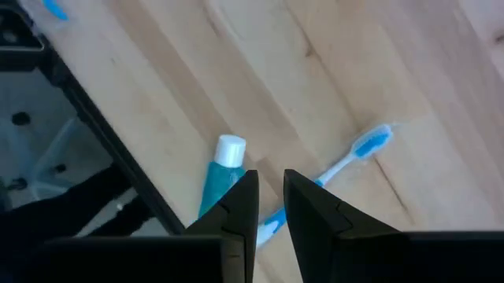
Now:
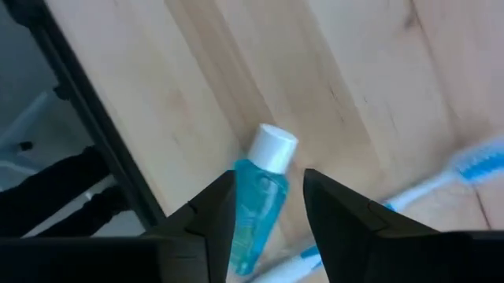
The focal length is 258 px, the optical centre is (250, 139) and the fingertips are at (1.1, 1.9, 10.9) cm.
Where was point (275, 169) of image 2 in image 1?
[234, 165]
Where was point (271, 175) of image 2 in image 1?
[232, 169]
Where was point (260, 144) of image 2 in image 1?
[221, 150]
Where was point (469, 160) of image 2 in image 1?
[362, 142]
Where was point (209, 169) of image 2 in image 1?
[192, 170]
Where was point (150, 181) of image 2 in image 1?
[157, 185]
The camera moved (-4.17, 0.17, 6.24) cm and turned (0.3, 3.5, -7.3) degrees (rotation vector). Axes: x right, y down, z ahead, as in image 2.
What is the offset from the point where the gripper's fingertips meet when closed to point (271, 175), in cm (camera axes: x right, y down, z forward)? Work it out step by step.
In image 1: (232, 169)
Lens distortion: small
Corrected for the turn = (232, 169) rotated by (-0.3, -3.5, 7.3) degrees = (212, 167)
Shift in x = 212 − 271 = -59 px
Pixels from centre = 212 − 250 = -38 px
Depth = (focal length × move right − pixels from centre × move ahead) / shift = (258 × (-4.17) − (-38) × 6.24) / (-59) = (-1075.86 − (-237.12)) / (-59) = -838.74 / (-59) = 14.2 cm
Right of the camera = (x − centre x) × depth / focal length = (271 − 250) × 14.2 / 258 = 1.2 cm
Down from the camera = (y − centre y) × depth / focal length = (175 − 139) × 14.2 / 258 = 2.0 cm
Offset = (right, down, depth) − fingertips = (1.2, 2.0, 14.2) − (1.1, 1.9, 10.9) = (0.1, 0.1, 3.3) cm
Would closing now pinch that exact spot? no
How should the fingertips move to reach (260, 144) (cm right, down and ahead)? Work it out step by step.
In image 1: (221, 150)
Lens distortion: small
Corrected for the turn = (221, 150) rotated by (-0.3, -3.5, 7.3) degrees = (204, 147)
Shift in x = 204 − 260 = -56 px
Pixels from centre = 204 − 250 = -46 px
Depth = (focal length × move right − pixels from centre × move ahead) / shift = (258 × (-4.17) − (-46) × 6.24) / (-56) = (-1075.86 − (-287.04)) / (-56) = -788.82 / (-56) = 14.1 cm
Right of the camera = (x − centre x) × depth / focal length = (260 − 250) × 14.1 / 258 = 0.5 cm
Down from the camera = (y − centre y) × depth / focal length = (144 − 139) × 14.1 / 258 = 0.3 cm
Offset = (right, down, depth) − fingertips = (0.5, 0.3, 14.1) − (1.1, 1.9, 10.9) = (-0.6, -1.6, 3.2) cm
Would closing now pinch that exact spot? no
